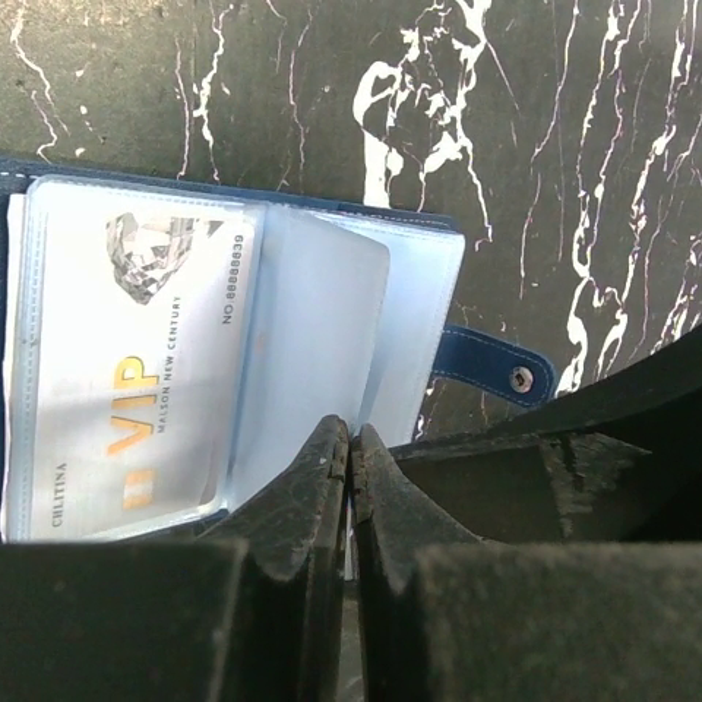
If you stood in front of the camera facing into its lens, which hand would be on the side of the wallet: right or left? right
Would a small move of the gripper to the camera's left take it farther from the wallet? no
